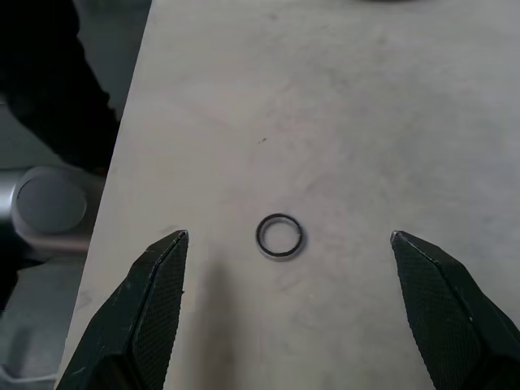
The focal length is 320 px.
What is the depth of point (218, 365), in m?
0.109
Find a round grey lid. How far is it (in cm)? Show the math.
Pixel: (51, 203)
Edge pixels: (51, 175), (51, 232)
Size in the image = 232 - 175 = 57 px
True size ≈ 5.5 cm
Depth = focal length * true size / size in the image = 320 * 5.5 / 57 = 30.9 cm
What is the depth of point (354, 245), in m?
0.127
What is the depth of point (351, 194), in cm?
13.9
